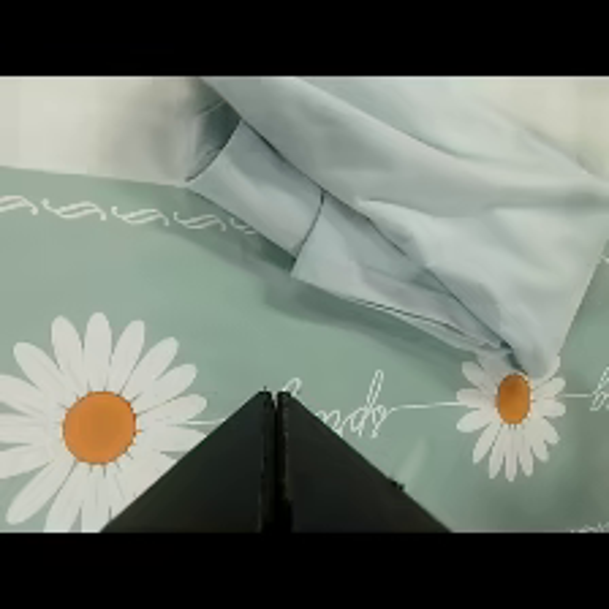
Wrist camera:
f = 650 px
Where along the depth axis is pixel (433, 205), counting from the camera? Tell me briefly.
In camera coordinates, pixel (433, 205) has a depth of 18.1 in.
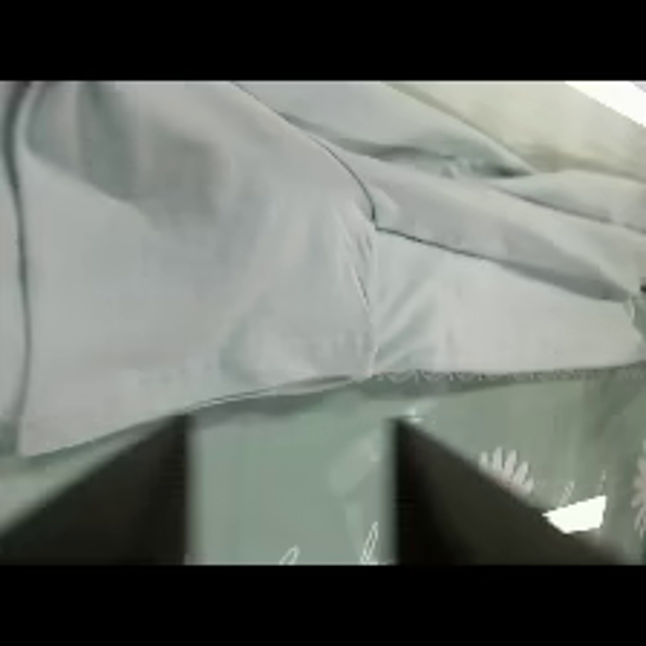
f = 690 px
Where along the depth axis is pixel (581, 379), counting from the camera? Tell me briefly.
In camera coordinates, pixel (581, 379) has a depth of 22.5 in.
